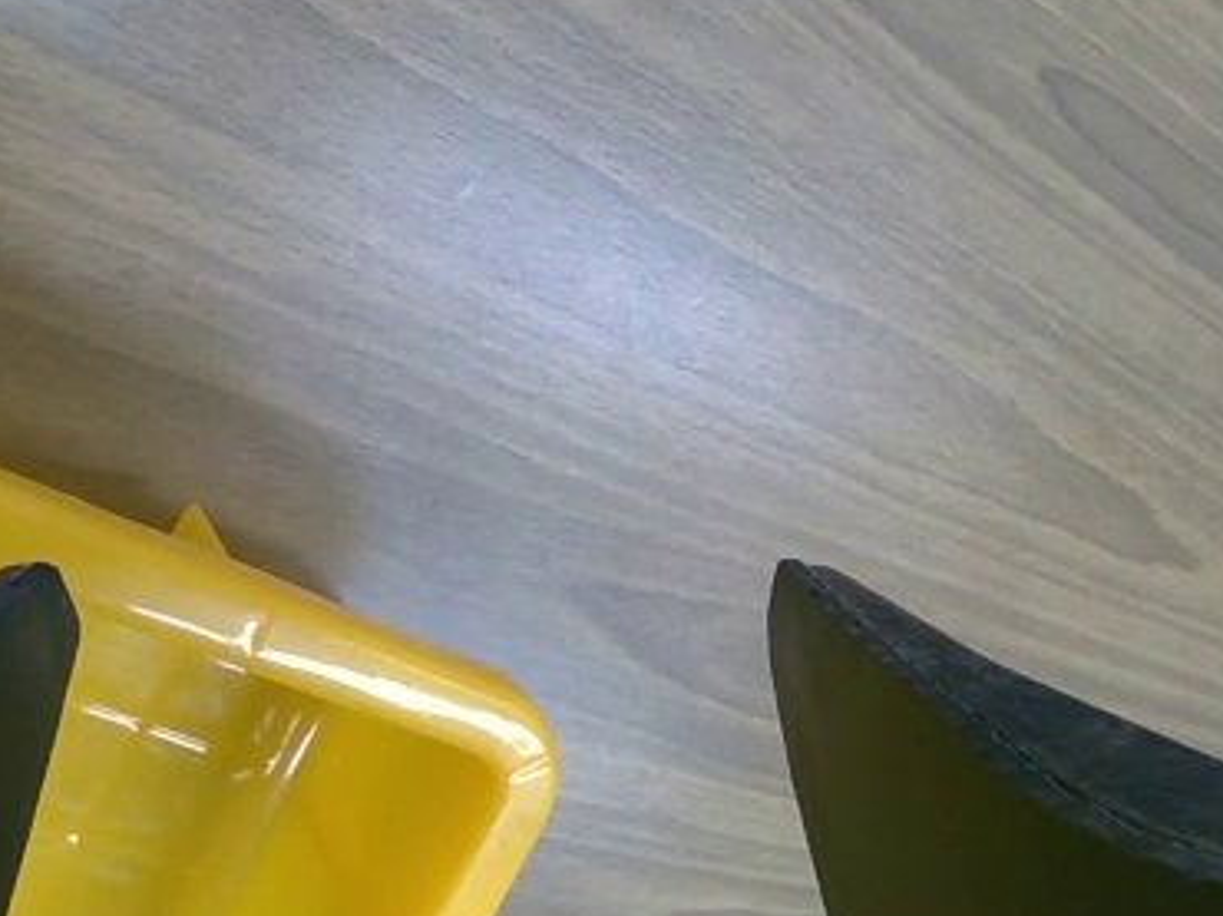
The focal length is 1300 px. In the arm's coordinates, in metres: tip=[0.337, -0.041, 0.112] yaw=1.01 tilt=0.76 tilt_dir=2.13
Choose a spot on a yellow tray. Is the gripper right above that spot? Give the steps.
Yellow tray: pixel (295, 801)
Going straight down, the gripper lands at: (231, 431)
Error right in the image ≈ 0.007 m
Error up in the image ≈ -0.072 m
Image right, in the arm's axes = (cos(yaw), sin(yaw)) = (cos(1.01), sin(1.01)) = (0.532, 0.847)
Image up, in the arm's axes = (-sin(yaw), cos(yaw)) = (-0.847, 0.532)
Move = error right * image right + error up * image up = 0.007 * (0.532, 0.847) + (-0.072) * (-0.847, 0.532) = (0.065, -0.032) m
New position = tip + move = (0.337, -0.041) + (0.065, -0.032) = (0.402, -0.073) m
Length of the move = sqrt(0.065^2 + (-0.032)^2) = 0.072 m
Lined up (within 0.02 m)? 0.072 >= 0.02, so no
